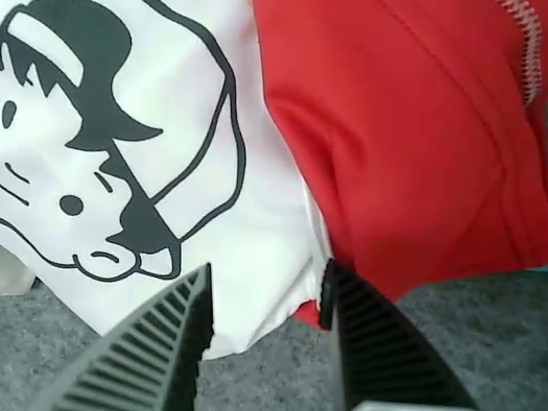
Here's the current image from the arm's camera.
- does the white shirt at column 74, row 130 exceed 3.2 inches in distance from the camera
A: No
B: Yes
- B: Yes
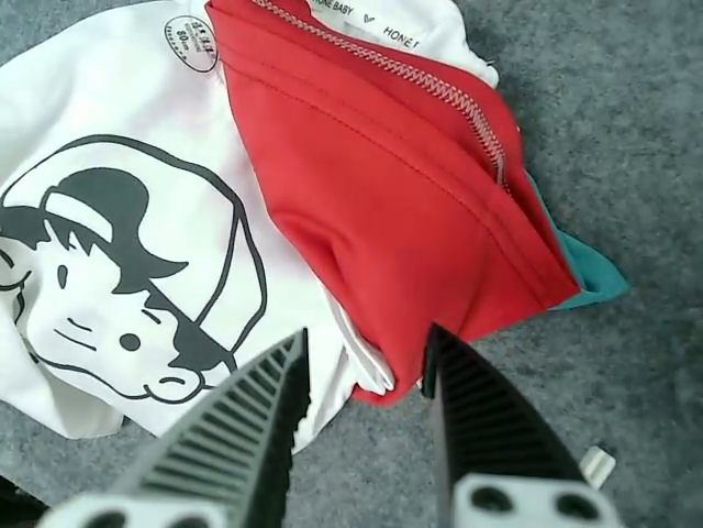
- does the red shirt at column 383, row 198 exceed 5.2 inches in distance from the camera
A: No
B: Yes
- B: Yes
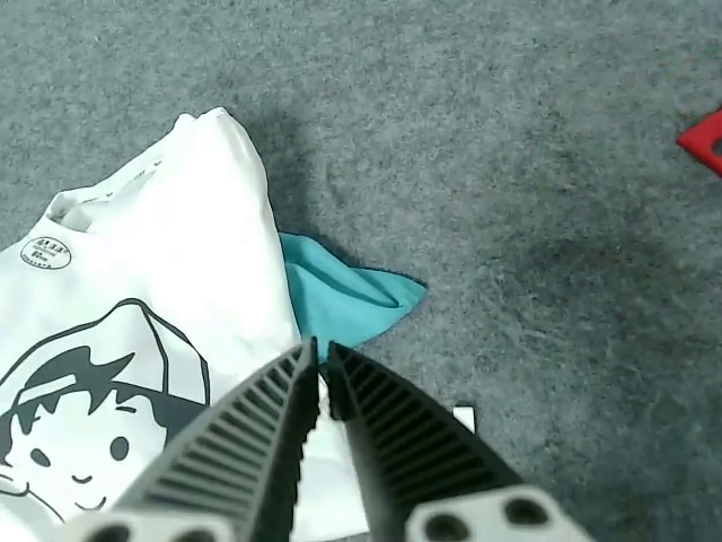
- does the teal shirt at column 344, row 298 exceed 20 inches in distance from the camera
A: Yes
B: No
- B: No
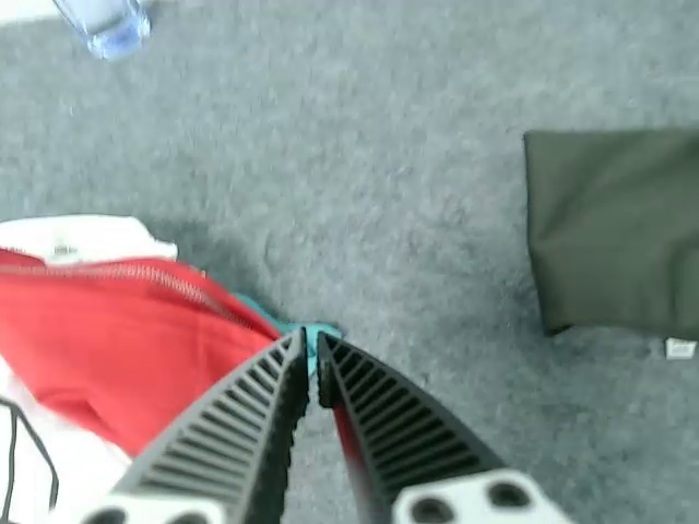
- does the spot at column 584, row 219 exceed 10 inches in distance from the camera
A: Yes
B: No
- A: Yes
